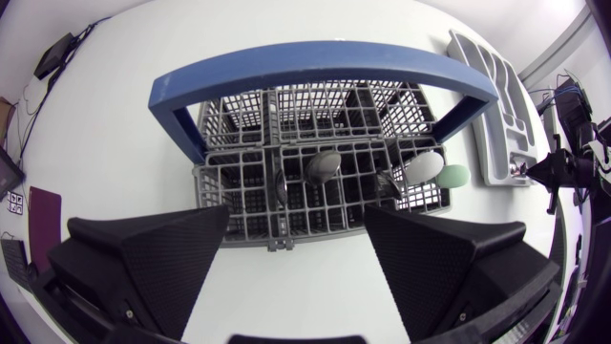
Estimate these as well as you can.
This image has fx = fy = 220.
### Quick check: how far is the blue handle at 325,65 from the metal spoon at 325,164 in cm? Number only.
7.6

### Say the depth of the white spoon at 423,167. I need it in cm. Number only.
14.4

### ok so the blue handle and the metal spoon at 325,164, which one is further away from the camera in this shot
metal spoon

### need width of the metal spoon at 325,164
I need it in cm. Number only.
2.0

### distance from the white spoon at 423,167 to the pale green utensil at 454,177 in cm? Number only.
4.0

